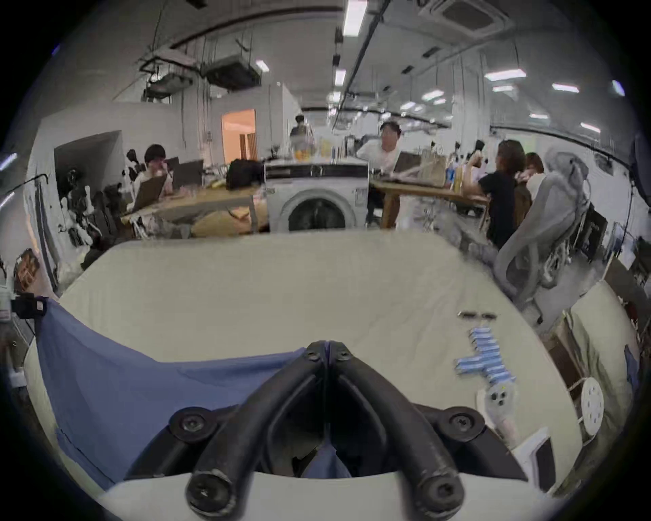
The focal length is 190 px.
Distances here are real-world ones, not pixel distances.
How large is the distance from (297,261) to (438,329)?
1.496 feet

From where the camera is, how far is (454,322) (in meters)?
0.39

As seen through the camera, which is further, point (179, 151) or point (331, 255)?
point (179, 151)

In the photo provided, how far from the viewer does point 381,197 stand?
1.14 m

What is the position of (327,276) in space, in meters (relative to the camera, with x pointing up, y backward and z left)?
(-0.045, -0.555, -0.006)

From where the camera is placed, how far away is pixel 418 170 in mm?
983

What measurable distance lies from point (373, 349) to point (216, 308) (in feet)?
1.26

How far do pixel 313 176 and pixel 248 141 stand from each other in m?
5.65

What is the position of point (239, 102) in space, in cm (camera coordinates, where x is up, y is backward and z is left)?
(465.6, -404.5, 252.7)

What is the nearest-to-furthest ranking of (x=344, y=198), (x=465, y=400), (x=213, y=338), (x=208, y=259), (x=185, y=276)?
(x=465, y=400), (x=213, y=338), (x=185, y=276), (x=208, y=259), (x=344, y=198)

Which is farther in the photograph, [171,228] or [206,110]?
[206,110]

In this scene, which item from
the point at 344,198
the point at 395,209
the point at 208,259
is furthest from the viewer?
the point at 395,209

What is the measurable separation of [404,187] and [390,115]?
699.2 cm

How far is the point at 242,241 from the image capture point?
2.553ft

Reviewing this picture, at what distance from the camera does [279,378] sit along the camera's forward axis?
0.238 feet

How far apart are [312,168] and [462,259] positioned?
85.2 cm

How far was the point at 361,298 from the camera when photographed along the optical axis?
0.47m

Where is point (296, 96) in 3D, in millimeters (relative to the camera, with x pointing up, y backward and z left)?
(5792, -5123, 1014)

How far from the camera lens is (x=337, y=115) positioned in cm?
574.6

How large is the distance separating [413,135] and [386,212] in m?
6.73

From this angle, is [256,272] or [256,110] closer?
[256,272]

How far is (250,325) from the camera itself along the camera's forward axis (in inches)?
15.55

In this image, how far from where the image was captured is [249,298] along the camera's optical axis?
0.47m
